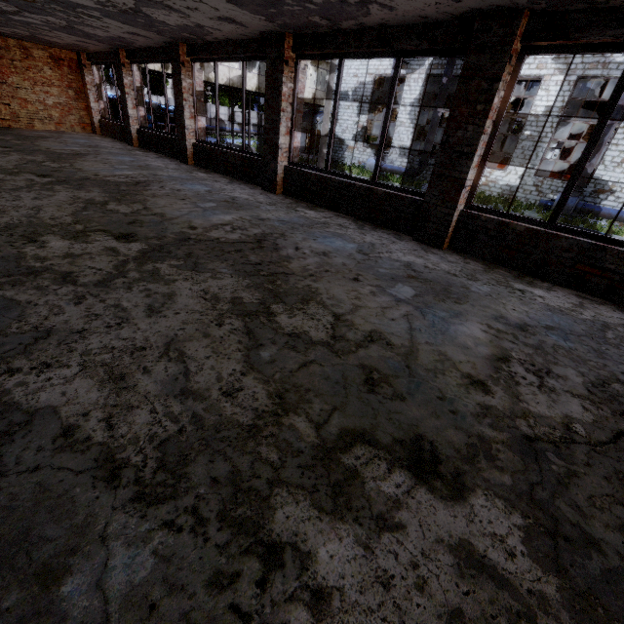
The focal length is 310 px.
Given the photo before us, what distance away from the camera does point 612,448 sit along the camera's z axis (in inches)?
82.7

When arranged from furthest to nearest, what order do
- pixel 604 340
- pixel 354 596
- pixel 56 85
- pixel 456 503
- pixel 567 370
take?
pixel 56 85 > pixel 604 340 > pixel 567 370 > pixel 456 503 > pixel 354 596

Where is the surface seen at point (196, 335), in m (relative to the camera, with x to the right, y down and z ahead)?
(-0.96, 0.20, 2.61)

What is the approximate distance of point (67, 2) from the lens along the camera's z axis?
21.3 feet

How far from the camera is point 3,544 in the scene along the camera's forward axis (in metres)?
1.27

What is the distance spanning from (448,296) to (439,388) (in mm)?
1812

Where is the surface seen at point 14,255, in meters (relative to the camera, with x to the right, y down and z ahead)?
(-3.28, -0.62, 3.44)

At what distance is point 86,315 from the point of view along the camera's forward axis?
8.75ft

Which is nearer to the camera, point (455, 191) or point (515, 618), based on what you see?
point (515, 618)

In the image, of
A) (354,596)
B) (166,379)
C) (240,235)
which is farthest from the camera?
(240,235)

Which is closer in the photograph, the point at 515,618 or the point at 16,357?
the point at 515,618

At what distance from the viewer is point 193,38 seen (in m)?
8.18

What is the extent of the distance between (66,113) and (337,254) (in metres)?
17.9

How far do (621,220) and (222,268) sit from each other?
2252 centimetres

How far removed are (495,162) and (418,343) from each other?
87.5 ft

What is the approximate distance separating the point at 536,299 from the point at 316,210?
464 centimetres

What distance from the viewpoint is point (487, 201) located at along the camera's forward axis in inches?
723

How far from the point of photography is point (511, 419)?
2213 millimetres

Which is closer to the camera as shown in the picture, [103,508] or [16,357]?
[103,508]

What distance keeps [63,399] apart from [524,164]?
25485 millimetres

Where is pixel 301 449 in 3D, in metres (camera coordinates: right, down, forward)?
(-0.06, 0.80, 1.81)

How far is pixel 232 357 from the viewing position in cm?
243

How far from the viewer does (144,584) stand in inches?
48.1
